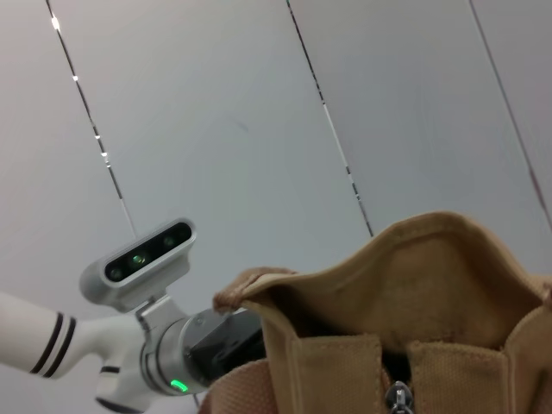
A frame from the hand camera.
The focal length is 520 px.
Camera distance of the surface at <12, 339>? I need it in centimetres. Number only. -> 44.4
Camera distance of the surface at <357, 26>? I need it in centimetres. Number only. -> 87.7
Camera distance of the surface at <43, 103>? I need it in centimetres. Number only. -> 79.6
